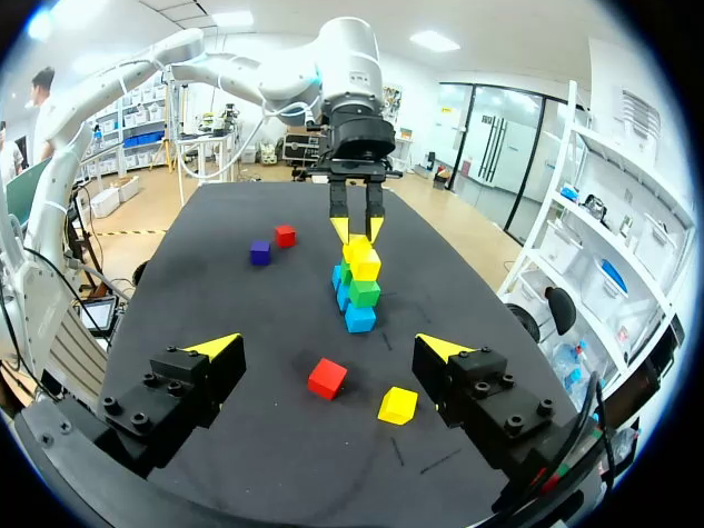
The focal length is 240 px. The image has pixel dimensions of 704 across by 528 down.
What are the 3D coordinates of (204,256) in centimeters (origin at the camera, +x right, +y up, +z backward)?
(-26.5, 1.2, -36.3)

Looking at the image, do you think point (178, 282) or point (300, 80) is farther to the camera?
point (178, 282)

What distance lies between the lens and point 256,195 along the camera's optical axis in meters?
0.606

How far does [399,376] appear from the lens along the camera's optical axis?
0.263 m

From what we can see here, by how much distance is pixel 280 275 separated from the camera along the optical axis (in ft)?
1.217

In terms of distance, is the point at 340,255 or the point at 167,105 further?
the point at 167,105

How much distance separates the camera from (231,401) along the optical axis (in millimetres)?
192

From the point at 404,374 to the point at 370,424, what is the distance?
81mm

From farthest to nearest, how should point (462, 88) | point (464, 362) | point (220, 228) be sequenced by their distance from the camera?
point (462, 88) → point (220, 228) → point (464, 362)

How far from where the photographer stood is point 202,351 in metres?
0.074

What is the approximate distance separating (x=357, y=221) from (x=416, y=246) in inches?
6.21

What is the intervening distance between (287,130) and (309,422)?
13.163 ft

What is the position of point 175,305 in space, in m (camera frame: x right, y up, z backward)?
(-0.253, -0.063, -0.266)

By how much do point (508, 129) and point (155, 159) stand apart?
19.938 feet

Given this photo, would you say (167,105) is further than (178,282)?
Yes

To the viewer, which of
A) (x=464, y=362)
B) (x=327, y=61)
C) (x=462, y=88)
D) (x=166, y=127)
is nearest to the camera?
(x=464, y=362)

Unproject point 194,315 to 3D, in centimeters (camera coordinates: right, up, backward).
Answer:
(-21.4, -7.3, -26.4)

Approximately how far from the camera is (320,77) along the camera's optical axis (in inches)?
10.26

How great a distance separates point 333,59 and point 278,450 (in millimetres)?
479

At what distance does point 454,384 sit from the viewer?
67mm

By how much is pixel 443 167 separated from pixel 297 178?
2.980 m

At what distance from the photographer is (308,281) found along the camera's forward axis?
1.218 ft

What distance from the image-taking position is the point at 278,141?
3.571 meters
